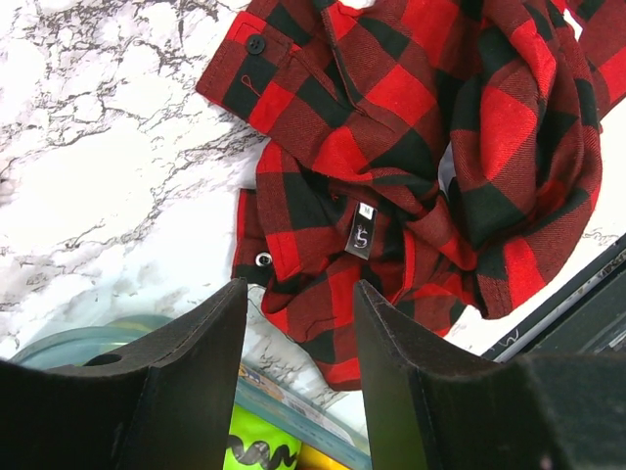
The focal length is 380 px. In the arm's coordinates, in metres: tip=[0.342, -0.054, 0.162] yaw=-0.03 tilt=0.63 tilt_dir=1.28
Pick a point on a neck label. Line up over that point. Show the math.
Neck label: at (361, 234)
Spot straight below the gripper: (276, 227)
Offset right in the picture ≈ 0.053 m
Offset up in the picture ≈ -0.004 m
Picture right, in the arm's axes = (cos(yaw), sin(yaw)) = (cos(-0.03), sin(-0.03)) = (1.000, -0.030)
Picture up, in the arm's axes = (-sin(yaw), cos(yaw)) = (0.030, 1.000)
Move = offset right * picture right + offset up * picture up = 0.053 * (1.000, -0.030) + (-0.004) * (0.030, 1.000) = (0.053, -0.006) m
New position = tip + move = (0.342, -0.054) + (0.053, -0.006) = (0.395, -0.060) m
Distance to move = sqrt(0.053^2 + (-0.006)^2) = 0.053 m
Lined up to begin with (within 0.02 m)? 0.053 >= 0.02, so no
